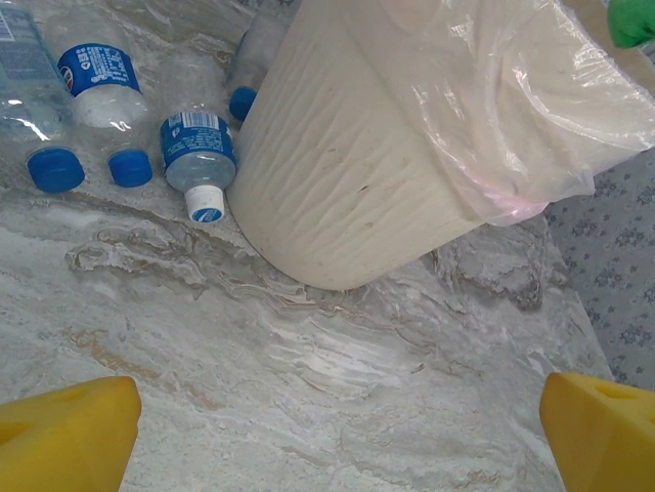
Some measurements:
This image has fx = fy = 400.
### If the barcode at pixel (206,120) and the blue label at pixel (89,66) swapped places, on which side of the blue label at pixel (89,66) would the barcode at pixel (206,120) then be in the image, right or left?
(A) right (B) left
B

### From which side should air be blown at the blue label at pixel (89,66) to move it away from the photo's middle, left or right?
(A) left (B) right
B

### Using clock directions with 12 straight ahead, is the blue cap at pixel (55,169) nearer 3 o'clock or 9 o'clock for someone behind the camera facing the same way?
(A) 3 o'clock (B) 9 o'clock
B

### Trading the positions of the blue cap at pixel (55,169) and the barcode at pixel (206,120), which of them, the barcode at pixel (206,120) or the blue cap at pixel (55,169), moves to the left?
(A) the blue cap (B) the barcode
B

